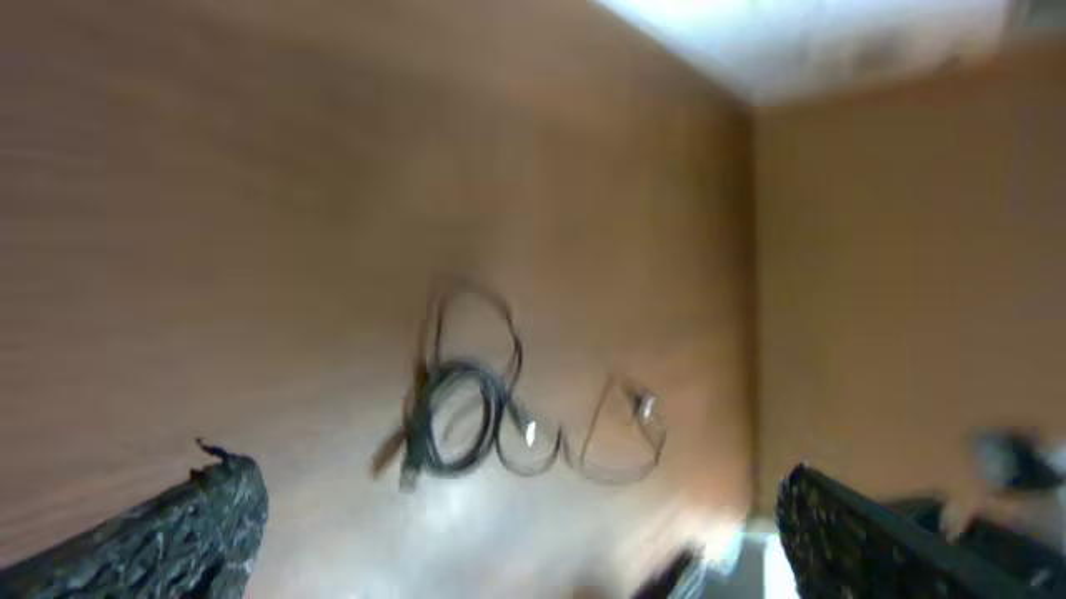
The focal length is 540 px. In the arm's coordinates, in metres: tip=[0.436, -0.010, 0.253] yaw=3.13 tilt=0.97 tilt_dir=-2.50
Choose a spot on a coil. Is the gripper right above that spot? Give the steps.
Coil: pixel (463, 410)
Spot straight below the gripper: (126, 387)
Error right in the picture ≈ 0.234 m
Error up in the picture ≈ -0.031 m
Picture right, in the arm's axes = (cos(yaw), sin(yaw)) = (cos(3.13), sin(3.13)) = (-1.000, 0.012)
Picture up, in the arm's axes = (-sin(yaw), cos(yaw)) = (-0.012, -1.000)
Move = error right × picture right + error up × picture up = 0.234 × (-1.000, 0.012) + (-0.031) × (-0.012, -1.000) = (-0.234, 0.034) m
Target = tip + move = (0.436, -0.010) + (-0.234, 0.034) = (0.202, 0.024) m
Distance to move = √((-0.234)² + 0.034²) = 0.236 m
Lined up (within 0.02 m)? 0.236 ≥ 0.02, so no
